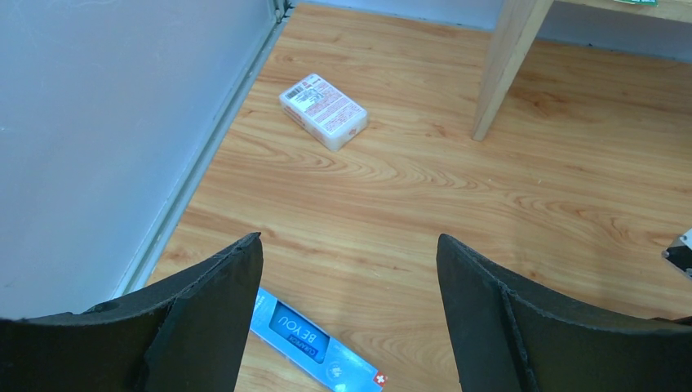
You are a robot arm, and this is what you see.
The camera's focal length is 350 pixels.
From the viewpoint of this photo, the small blue box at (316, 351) is 32.5 cm away.
To grasp the small blue box, the jaws have to slide left.
